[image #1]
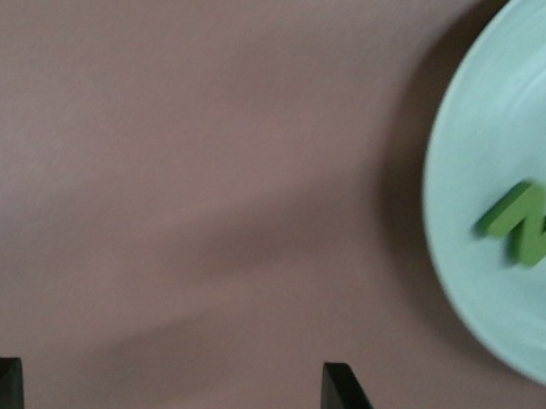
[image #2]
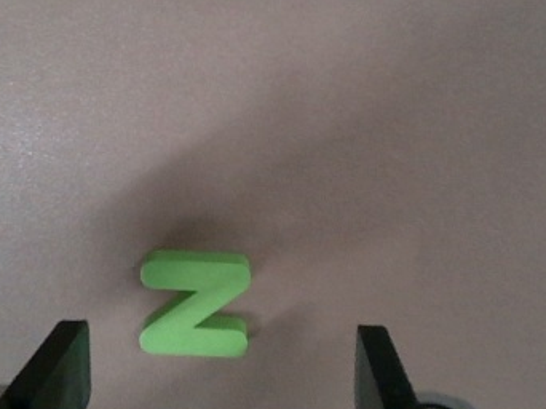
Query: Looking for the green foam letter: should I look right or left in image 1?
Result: Right
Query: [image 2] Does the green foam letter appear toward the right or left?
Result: Left
